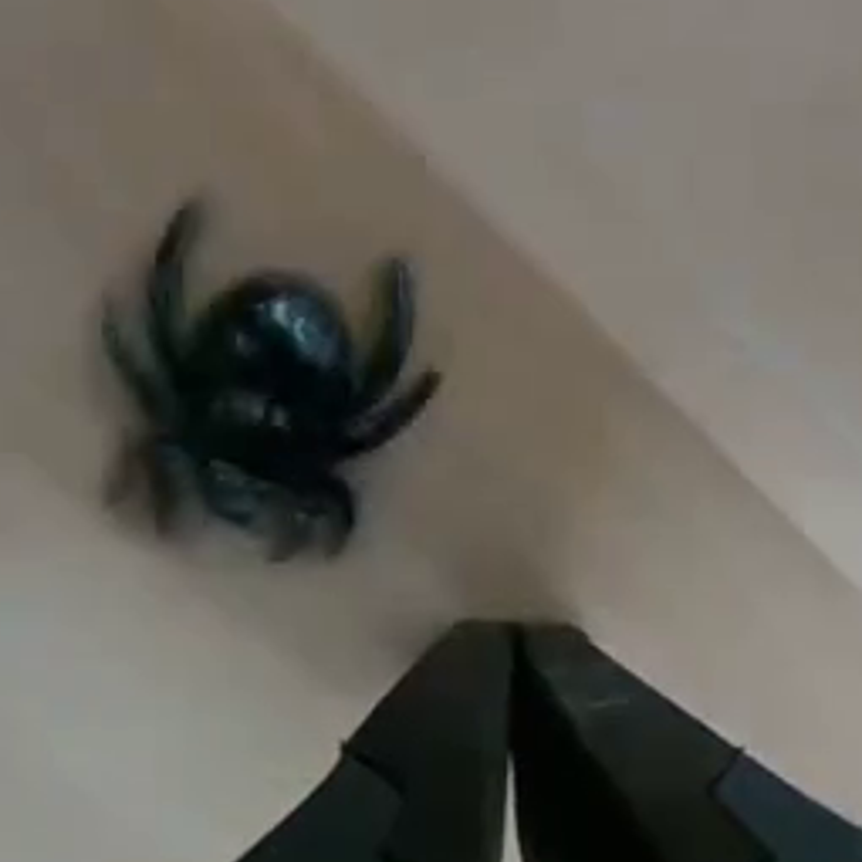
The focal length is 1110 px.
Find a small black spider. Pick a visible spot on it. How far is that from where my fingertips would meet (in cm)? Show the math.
Where the fingertips would meet: at (523, 681), depth ≈ 10.9 cm
Small black spider: at (258, 393), depth ≈ 9.6 cm
Forward = object depth - fingertip depth = 9.6 - 10.9 = -1.3 cm
Right of the fingertips ≈ -2.4 cm
Down from the fingertips ≈ -2.7 cm
Straight-line distance = sqrt(forward^2 + right^2 + down^2) = sqrt((-1.3)^2 + (-2.4)^2 + (-2.7)^2) = 3.8 cm
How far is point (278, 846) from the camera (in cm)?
6.2
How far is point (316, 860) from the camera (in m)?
0.06
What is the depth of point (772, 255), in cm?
9.3
